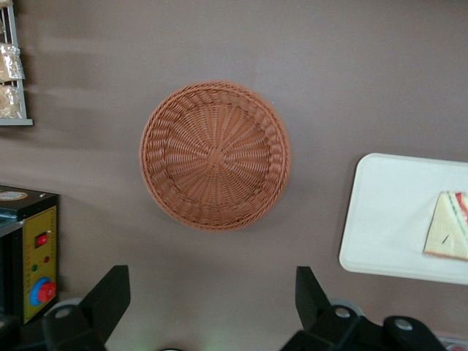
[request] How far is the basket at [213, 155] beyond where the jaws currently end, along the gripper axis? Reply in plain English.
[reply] Close to 17.1 in.
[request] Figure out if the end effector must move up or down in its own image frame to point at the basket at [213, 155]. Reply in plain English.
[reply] That's a move up.
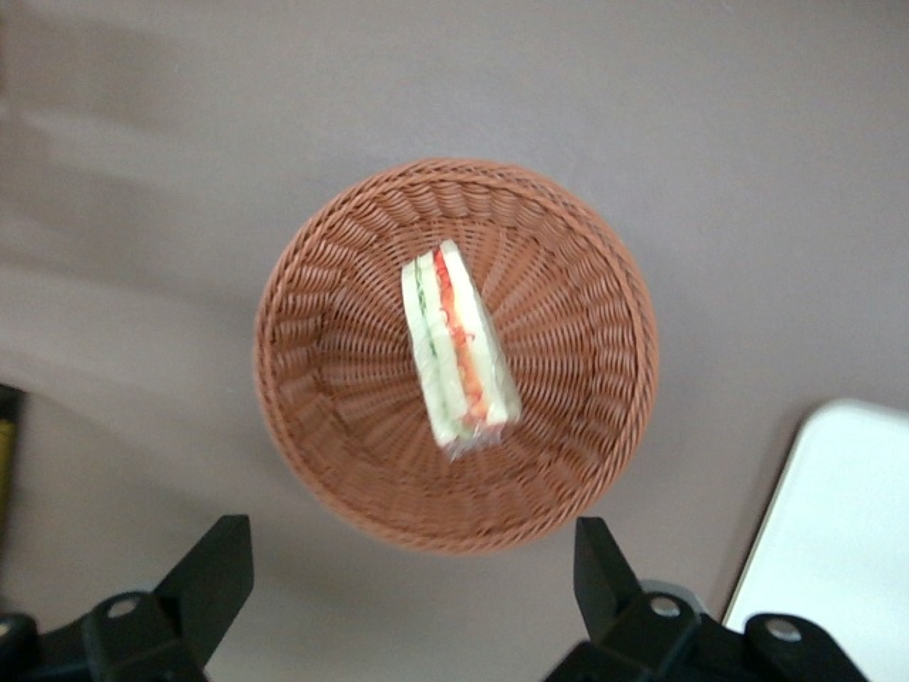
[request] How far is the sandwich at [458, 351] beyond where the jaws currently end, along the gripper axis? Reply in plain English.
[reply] Close to 7.5 in.
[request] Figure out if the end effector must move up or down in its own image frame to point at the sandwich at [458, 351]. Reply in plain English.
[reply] That's a move up.
